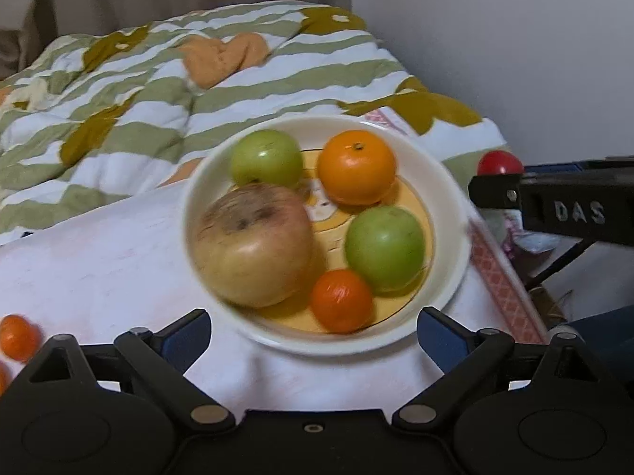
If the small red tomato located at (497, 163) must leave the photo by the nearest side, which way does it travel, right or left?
right
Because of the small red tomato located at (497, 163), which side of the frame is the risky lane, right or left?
right
